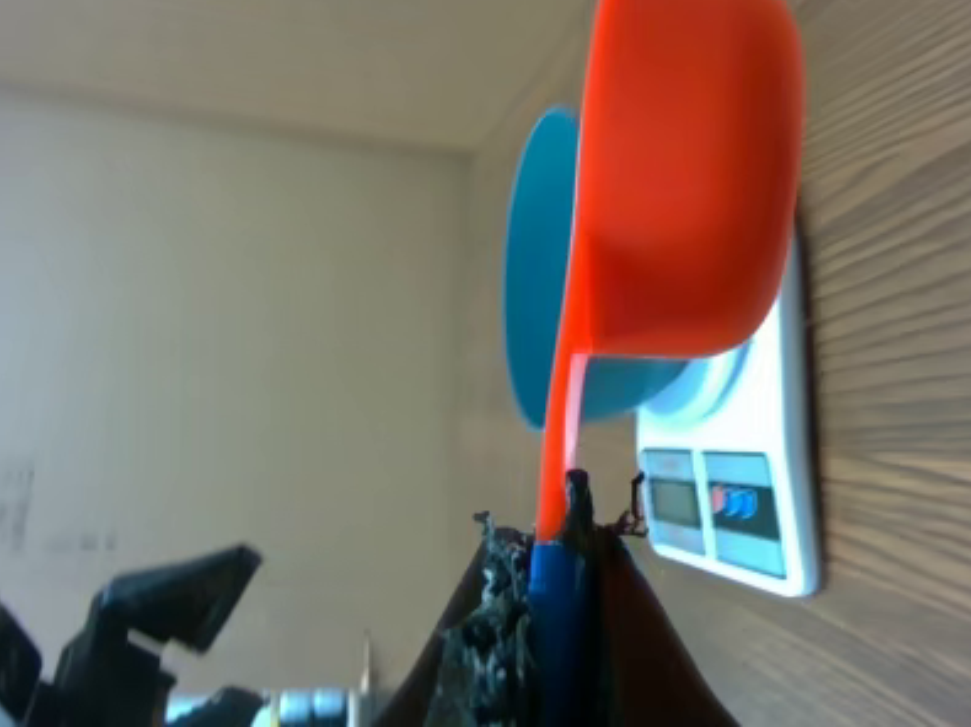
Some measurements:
How far must you still advance to be level with the small white scale at (723,423)?

approx. 0.252 m

What's the lateral misalignment of the small white scale at (723,423) relative to the jaws?

right: 0.069 m

Compute the distance along the gripper's forward axis from the finger tips to the blue bowl at (625,381).

approx. 0.222 m

Before grasping the blue bowl at (625,381), does the gripper need to go left?

no

If the hand keeps moving straight where it points, how far until the fingertips are level with the red-orange scoop at (691,111)?

approx. 0.032 m

